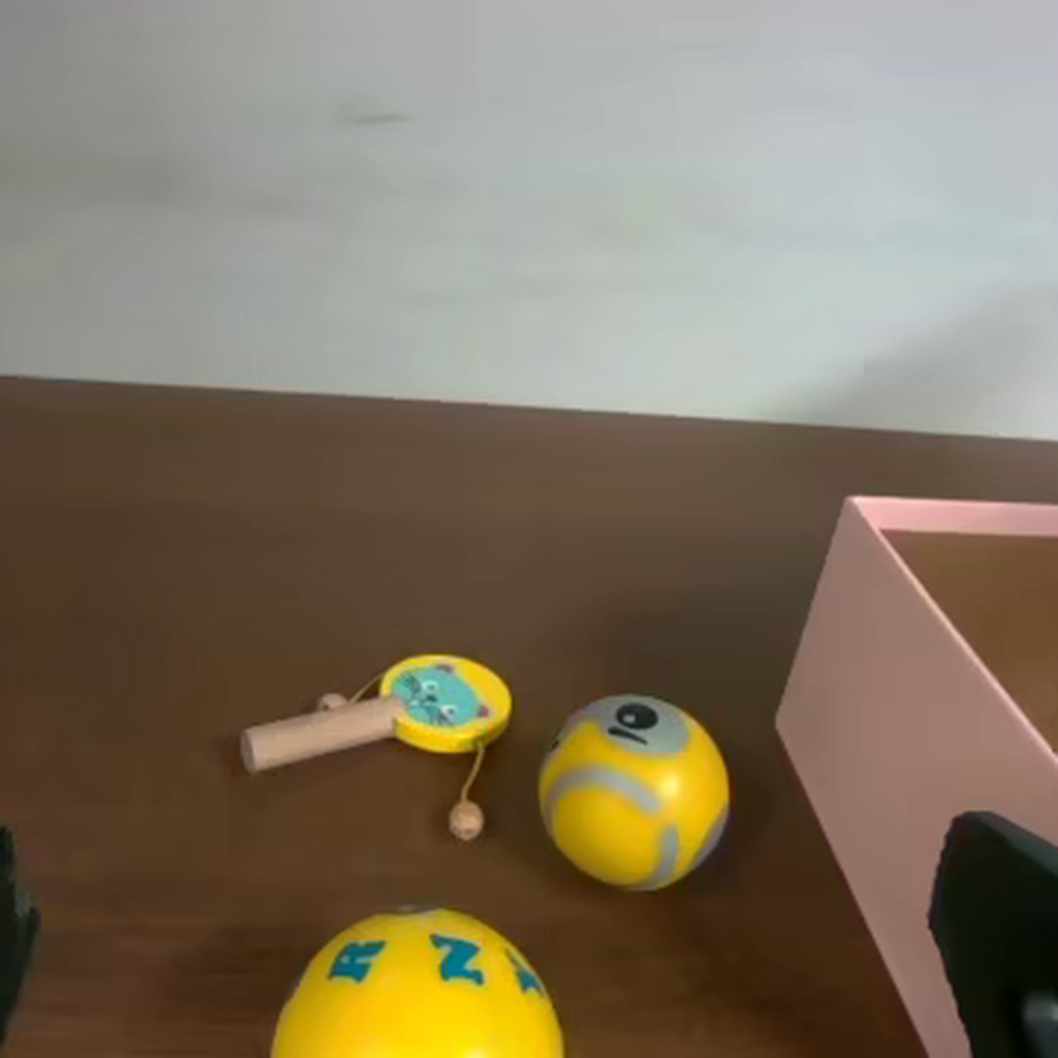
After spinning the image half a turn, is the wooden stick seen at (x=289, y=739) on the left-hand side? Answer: no
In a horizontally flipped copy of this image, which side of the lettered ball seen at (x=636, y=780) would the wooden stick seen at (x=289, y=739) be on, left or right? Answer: right
